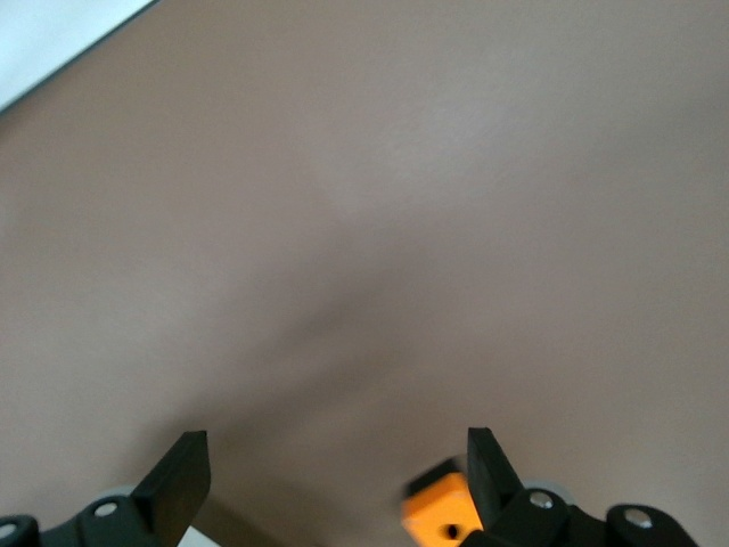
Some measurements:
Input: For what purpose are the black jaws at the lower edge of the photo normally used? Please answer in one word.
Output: Gripping
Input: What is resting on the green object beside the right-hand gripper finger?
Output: The object is orange, not green.
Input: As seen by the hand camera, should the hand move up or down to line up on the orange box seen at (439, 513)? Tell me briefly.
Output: The gripper should go down.
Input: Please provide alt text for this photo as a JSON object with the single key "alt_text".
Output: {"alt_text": "A plain, softly shadowed beige surface seen from a gripper camera, with gripper parts and a small coloured object at the bottom edge."}
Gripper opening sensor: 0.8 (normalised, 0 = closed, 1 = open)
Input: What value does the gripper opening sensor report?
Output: The gripper opening sensor reports a normalised value of 0.8.
